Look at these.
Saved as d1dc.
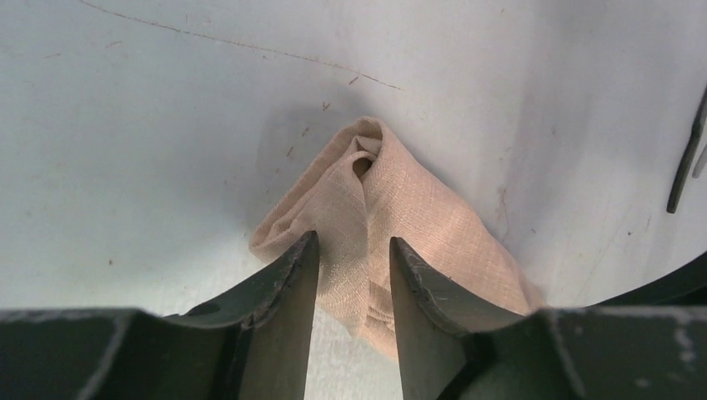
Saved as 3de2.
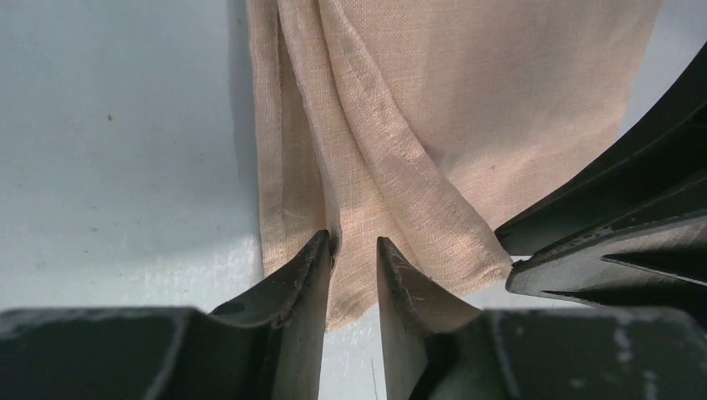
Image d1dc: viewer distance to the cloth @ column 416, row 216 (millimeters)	174
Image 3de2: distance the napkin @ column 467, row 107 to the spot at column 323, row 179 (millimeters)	85
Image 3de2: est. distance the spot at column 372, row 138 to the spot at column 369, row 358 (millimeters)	149
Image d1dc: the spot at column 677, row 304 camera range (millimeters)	182
